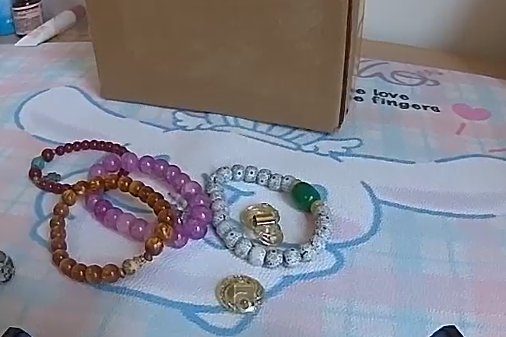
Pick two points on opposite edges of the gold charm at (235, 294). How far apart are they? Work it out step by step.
Actual size ≈ 2.1 cm
Opposite edges: (214, 293), (264, 296)
Size in pixels = √((264 - 214)² + (296 - 293)²) = 50 px
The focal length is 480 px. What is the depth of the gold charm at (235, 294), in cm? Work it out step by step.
Depth = focal length · actual size / size in pixels = 480 · 2.1 / 50 = 20.2 cm
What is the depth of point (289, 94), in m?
0.287
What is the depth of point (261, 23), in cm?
26.4
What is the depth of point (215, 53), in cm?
28.7
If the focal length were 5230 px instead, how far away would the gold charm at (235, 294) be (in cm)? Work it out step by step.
Depth = focal length · actual size / size in pixels = 5230 · 2.1 / 50 = 219.7 cm
